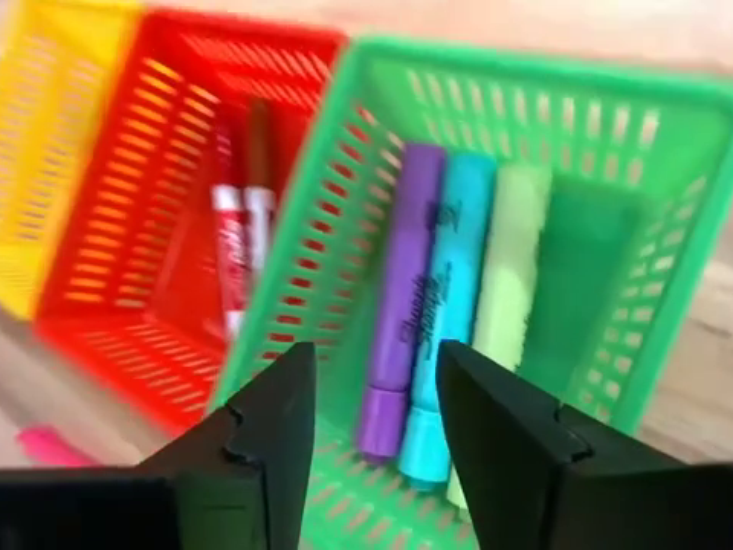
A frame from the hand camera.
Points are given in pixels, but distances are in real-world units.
Question: Please determine how far apart the spot at (703,126) and the spot at (223,52) are. Round it.
Answer: 17 cm

Question: Nearer to camera: the spot at (510,477), or the spot at (703,126)?
Answer: The spot at (510,477)

Question: I want to know how far the spot at (330,483) is from the camera. Round it.
Answer: 17 cm

Question: Looking at this photo, what's the depth of the spot at (634,110)? Round it.
Answer: 13 cm

